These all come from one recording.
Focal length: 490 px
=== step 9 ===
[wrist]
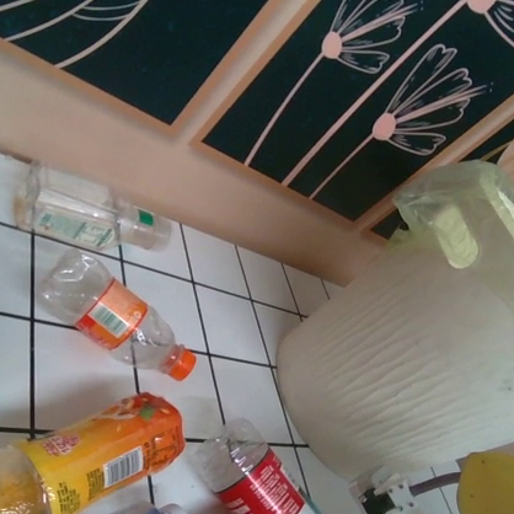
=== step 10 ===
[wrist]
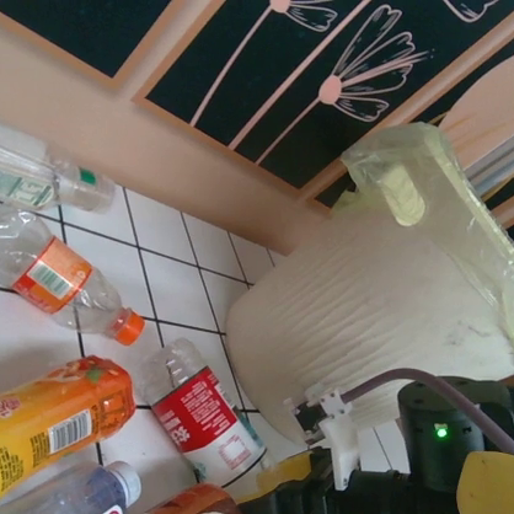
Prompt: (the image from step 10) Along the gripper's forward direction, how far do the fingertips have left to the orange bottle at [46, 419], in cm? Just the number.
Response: 16.5

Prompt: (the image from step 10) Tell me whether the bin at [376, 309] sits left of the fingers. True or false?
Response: false

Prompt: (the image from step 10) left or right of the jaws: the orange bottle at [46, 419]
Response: left

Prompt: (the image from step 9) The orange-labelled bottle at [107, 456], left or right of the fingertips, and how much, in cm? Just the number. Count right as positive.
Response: -7.4

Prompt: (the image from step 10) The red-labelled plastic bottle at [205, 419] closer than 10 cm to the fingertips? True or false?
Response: false

